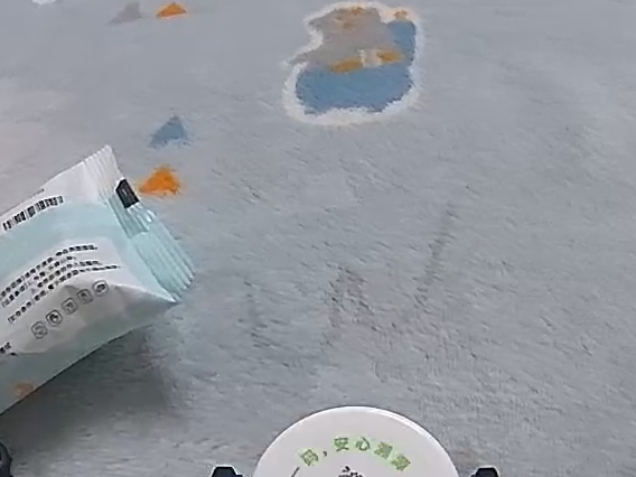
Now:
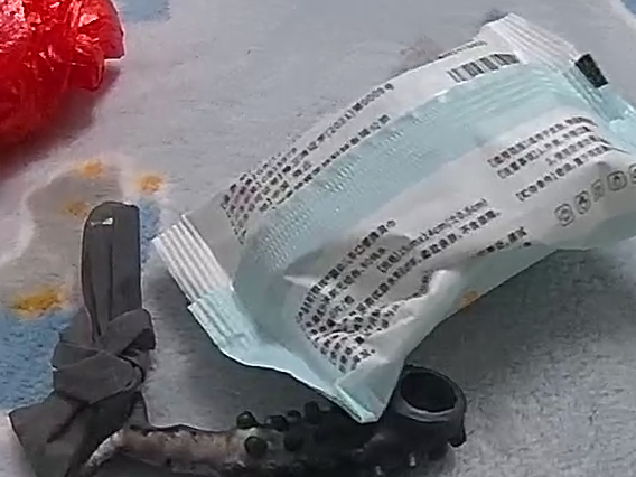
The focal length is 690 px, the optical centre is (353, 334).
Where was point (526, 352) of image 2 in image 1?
[72, 427]
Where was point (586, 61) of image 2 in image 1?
[125, 188]
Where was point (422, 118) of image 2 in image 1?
out of view
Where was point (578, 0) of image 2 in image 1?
[254, 96]
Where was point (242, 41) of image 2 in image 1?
out of view
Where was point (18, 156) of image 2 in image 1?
out of view
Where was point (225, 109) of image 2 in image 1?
out of view
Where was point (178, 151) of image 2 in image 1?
out of view
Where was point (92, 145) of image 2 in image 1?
out of view
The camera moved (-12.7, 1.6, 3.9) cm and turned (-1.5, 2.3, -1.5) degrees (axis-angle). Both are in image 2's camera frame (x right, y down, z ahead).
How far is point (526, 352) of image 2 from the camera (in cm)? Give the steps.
In image 1: (72, 427)
Lens distortion: too large to triangulate
Depth: about 14.5 cm
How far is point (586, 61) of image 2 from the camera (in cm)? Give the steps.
In image 1: (125, 188)
Lens distortion: too large to triangulate
Depth: about 14.8 cm
